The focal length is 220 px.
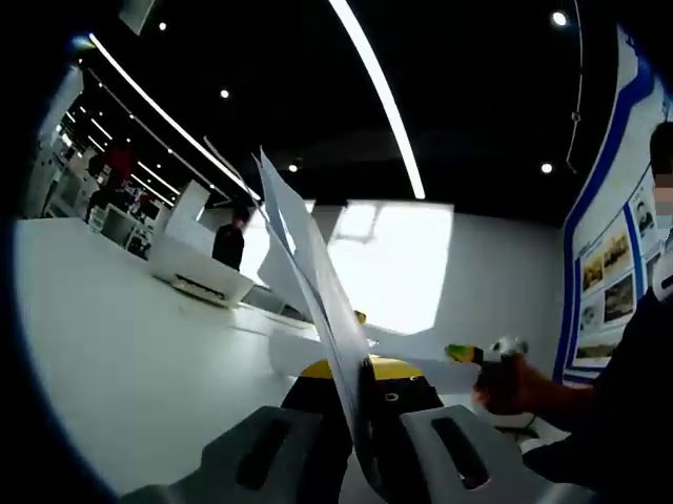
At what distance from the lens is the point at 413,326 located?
7.572 feet

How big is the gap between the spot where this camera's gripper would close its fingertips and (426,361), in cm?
23.2

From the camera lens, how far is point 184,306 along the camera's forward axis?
40.1 cm

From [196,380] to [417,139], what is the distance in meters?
2.751

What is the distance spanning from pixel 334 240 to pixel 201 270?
2.692m

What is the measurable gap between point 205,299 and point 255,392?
22.74 inches

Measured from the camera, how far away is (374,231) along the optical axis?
3083mm

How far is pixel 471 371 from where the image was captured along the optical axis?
282mm

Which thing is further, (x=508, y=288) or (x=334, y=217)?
(x=334, y=217)

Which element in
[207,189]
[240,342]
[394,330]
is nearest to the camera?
[240,342]

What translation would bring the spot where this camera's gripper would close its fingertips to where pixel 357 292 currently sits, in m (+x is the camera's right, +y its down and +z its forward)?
(0.024, 0.459, 2.661)

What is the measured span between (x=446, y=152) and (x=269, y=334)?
2.631 metres

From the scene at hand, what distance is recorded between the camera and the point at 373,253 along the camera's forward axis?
2938 mm

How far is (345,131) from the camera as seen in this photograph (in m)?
2.522

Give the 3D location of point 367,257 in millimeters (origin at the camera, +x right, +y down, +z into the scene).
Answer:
(162, 73, 2954)

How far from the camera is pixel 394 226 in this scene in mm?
2992

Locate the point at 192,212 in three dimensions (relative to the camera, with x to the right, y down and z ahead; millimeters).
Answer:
(-3998, -977, 4322)

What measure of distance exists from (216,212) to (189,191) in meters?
1.434

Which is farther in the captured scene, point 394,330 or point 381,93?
point 394,330

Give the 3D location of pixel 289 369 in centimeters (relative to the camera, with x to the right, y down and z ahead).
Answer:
(-10.6, 18.9, 31.2)

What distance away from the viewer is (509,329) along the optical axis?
5.979 feet

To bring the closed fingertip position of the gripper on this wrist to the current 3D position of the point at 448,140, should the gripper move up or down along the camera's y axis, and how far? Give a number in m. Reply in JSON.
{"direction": "up", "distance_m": 1.338}

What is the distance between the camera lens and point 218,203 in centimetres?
554.4

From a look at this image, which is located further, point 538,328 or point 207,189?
point 207,189

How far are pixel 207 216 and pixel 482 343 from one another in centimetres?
732.0

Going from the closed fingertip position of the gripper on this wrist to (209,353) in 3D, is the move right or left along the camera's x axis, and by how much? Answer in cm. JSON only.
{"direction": "left", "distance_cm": 20.7}

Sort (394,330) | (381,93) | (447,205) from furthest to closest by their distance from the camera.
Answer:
(447,205), (394,330), (381,93)
